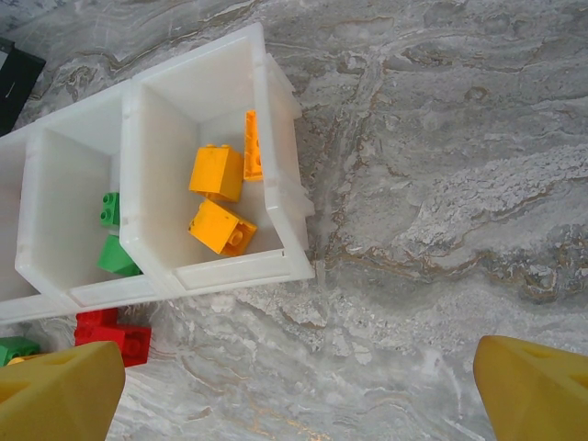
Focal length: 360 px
TCP to the small green plastic brick at (13, 346) along tool axis: 21 centimetres.
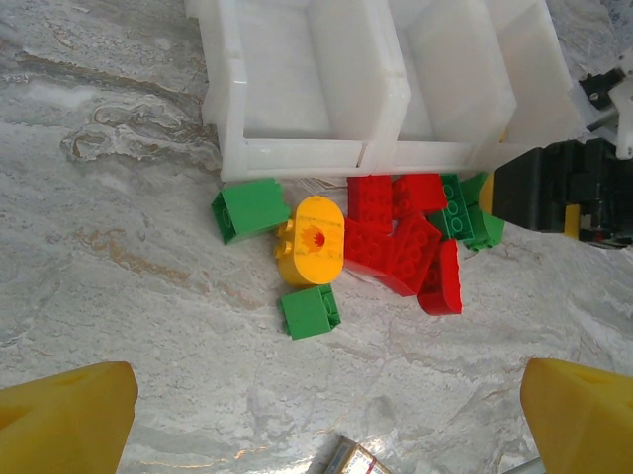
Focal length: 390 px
TCP to the larger green brick at (451, 221) along tool axis: 25 centimetres.
